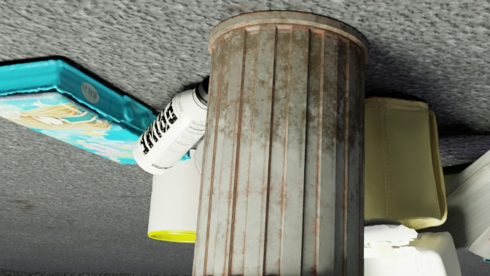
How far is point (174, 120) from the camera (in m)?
0.586
